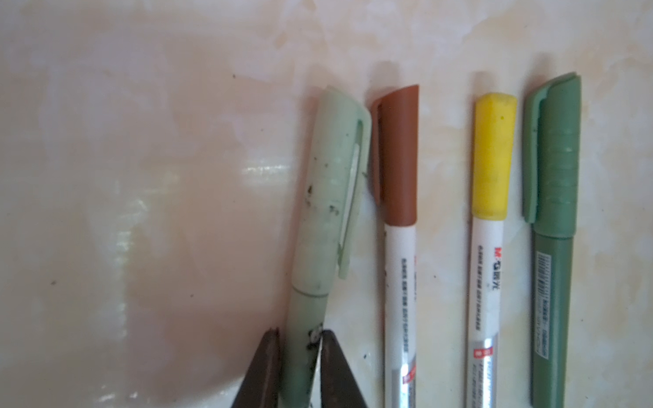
**Which of point [604, 313] and the pale green pen at [324, 213] is at the greater distance from the camera? Answer in JSON.**
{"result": "point [604, 313]"}

**Guess how far point [235, 303] is from the lens. Use m. Answer in JSON.**
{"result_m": 0.095}

**Now find how far the brown-capped pen at [400, 263] is from the yellow-capped pen at [485, 263]. Use m. Answer in JSON.**
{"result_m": 0.038}

**Need depth of the brown-capped pen at [400, 263] from the camera. Use m. Answer in JSON.**
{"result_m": 0.103}

**Who is nearer to the camera, point [489, 152] or the dark green pen at [550, 283]? Answer in JSON.**
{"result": "point [489, 152]"}

